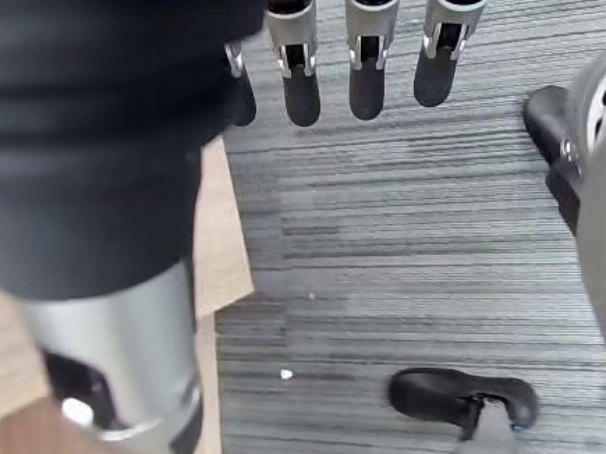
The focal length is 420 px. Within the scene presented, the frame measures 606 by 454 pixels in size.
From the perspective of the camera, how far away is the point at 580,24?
50.8 cm

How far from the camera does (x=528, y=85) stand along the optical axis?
532mm

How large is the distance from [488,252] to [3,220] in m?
0.588

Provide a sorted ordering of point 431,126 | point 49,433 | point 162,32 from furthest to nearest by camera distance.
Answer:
point 49,433 > point 431,126 > point 162,32

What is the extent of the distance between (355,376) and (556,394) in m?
0.270

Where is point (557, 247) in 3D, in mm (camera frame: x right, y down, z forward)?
(336, 27, 539)

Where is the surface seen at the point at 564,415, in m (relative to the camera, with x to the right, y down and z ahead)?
(0.349, 0.251, 0.550)

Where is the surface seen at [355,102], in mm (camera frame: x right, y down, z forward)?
(25, -58, 191)

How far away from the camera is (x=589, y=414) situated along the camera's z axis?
1.778ft

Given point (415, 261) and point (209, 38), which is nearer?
point (209, 38)

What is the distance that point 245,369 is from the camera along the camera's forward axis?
66.9cm

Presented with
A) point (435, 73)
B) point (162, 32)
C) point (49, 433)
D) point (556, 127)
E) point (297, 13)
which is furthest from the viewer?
point (49, 433)

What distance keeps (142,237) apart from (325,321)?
0.592m

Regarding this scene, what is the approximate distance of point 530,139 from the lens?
21.15 inches

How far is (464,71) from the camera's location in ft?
1.817

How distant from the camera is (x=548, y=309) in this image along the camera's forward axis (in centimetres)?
54.7

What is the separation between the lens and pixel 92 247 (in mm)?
56

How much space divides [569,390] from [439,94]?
0.550 m

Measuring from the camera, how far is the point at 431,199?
578 millimetres

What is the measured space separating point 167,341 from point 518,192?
1.871ft

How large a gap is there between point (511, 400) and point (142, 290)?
614 millimetres

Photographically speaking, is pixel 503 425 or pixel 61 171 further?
pixel 503 425

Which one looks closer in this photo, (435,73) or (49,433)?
(435,73)
